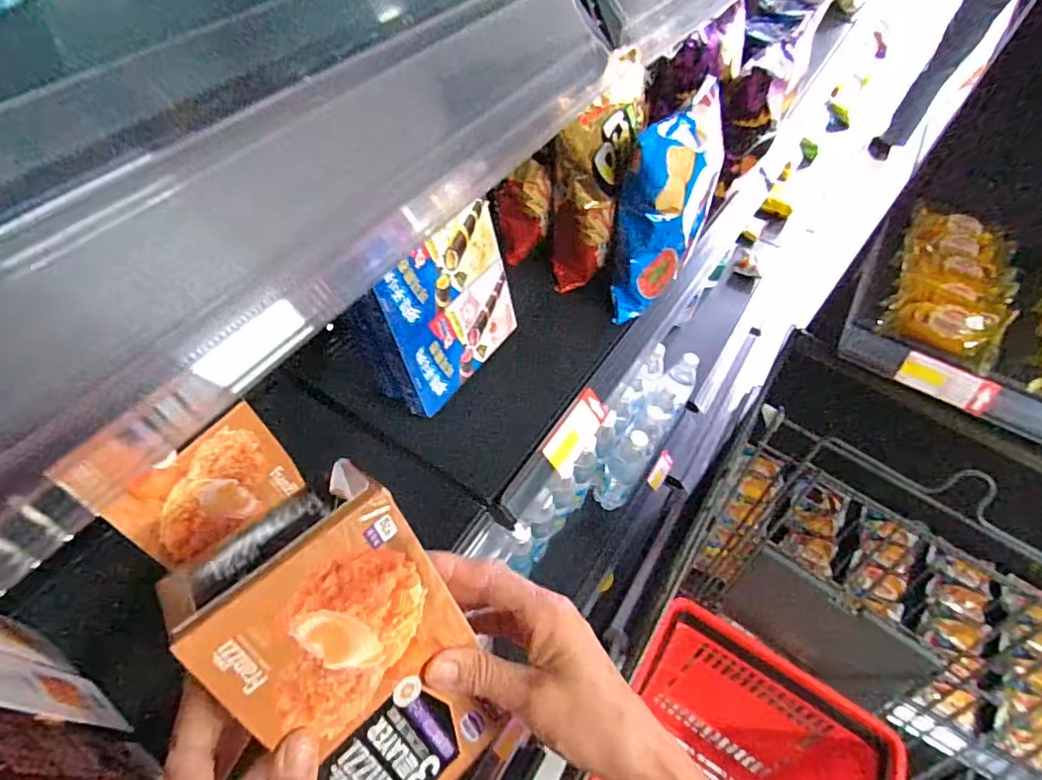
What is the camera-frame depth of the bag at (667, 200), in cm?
60.1
